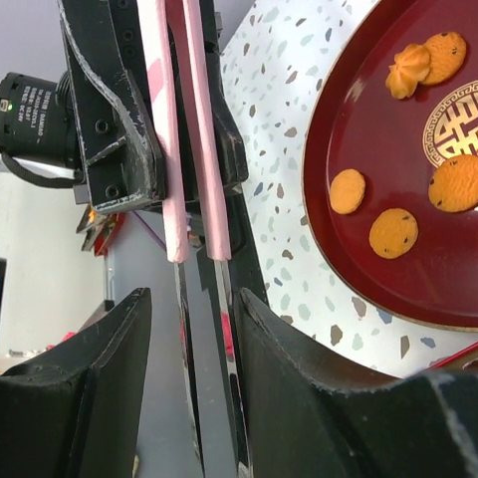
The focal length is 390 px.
Question: If I crop the image to keep only what lies right of the gripper, will the cookies still be in the crop?
Answer: Yes.

Question: To centre the cookies by extending the frame, which side should I extend, right or left?
Answer: Right.

